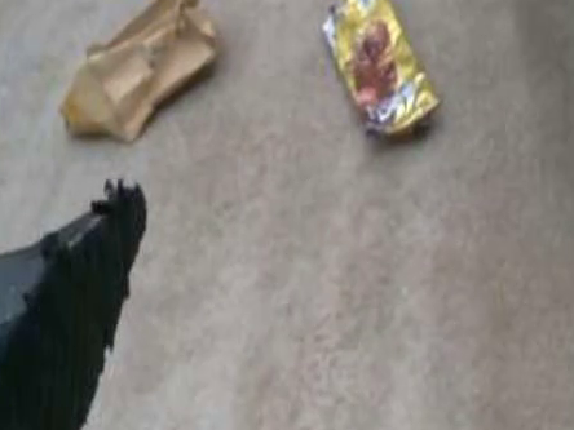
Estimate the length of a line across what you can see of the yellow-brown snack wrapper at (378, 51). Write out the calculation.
Real size ≈ 7.6 cm
Edge pixels: (337, 71), (406, 39)
Size in the image = sqrt((406 - 337)^2 + (71 - 39)^2) = 76 px
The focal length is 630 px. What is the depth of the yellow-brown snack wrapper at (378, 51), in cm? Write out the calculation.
Distance from the camera = focal length * real size / size in the image = 630 * 7.6 / 76 = 63.0 cm
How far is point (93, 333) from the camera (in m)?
0.098
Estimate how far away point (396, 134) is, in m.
0.601
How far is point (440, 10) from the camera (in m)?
0.696
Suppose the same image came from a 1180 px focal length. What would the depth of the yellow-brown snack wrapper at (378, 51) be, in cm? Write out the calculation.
Distance from the camera = focal length * real size / size in the image = 1180 * 7.6 / 76 = 118.0 cm
